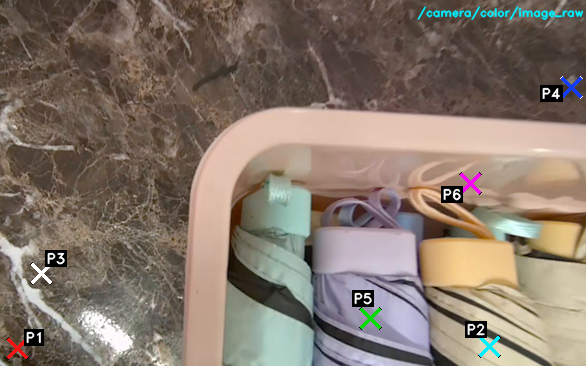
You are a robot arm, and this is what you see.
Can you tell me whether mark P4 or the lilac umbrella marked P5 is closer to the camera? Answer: The lilac umbrella marked P5
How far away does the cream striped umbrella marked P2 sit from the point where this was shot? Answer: Approx. 18.9 centimetres
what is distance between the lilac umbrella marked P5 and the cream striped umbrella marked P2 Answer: Approx. 5.5 centimetres
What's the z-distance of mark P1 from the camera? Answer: Approx. 21.5 centimetres
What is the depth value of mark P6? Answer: Approx. 20.2 centimetres
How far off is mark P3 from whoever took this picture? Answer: Approx. 22.3 centimetres
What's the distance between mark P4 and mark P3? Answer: Approx. 41.6 centimetres
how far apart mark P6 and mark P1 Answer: Approx. 29.5 centimetres
